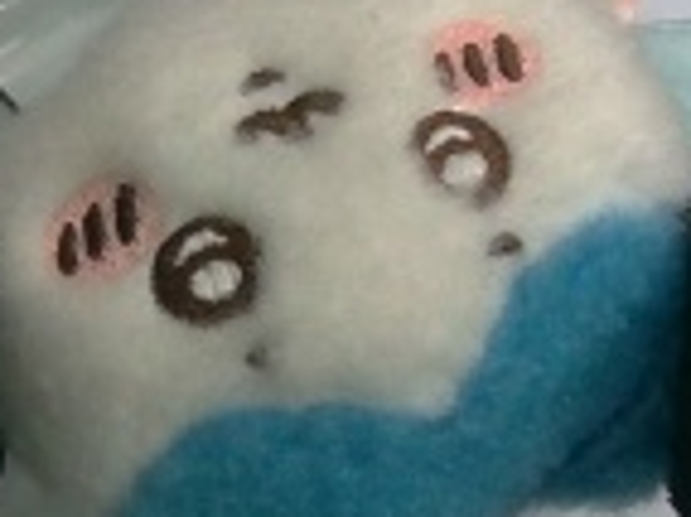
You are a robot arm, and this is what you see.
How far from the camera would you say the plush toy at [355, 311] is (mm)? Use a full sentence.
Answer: The range from the camera to the plush toy at [355, 311] is 67 millimeters.
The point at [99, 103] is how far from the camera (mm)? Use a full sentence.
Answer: The distance from the camera to the point at [99, 103] is 73 millimeters.
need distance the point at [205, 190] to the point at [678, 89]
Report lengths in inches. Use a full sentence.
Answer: The segment joining the point at [205, 190] and the point at [678, 89] has a length of 2.1 inches.
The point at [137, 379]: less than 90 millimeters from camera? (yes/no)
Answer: yes
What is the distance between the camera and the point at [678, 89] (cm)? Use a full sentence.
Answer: Looking through the camera, the point at [678, 89] is about 10.1 centimeters away.
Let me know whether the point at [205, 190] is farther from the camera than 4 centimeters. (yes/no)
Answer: yes
